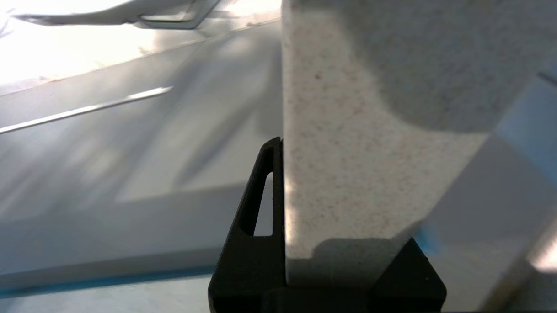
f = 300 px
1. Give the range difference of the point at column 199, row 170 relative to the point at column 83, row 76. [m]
About -0.532 meters
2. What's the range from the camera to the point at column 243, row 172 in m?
About 0.253 meters
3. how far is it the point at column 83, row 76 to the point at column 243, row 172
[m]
About 0.782 meters
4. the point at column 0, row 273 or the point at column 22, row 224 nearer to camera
The point at column 0, row 273
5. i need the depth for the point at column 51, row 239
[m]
About 0.242 meters
